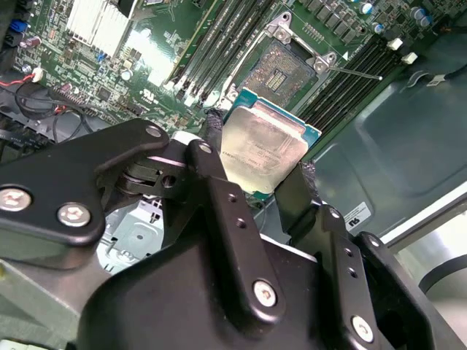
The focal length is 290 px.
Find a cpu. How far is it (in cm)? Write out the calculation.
Location: (265, 146)
Opposite edges: (223, 125), (293, 167)
Apparent size = √((293 − 223)² + (167 − 125)²) = 82 px
Actual size ≈ 4.2 cm
Depth = focal length × actual size ÷ apparent size = 290 × 4.2 ÷ 82 = 14.9 cm
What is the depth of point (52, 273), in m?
0.06
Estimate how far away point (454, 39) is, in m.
0.24
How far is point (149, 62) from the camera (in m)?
0.27
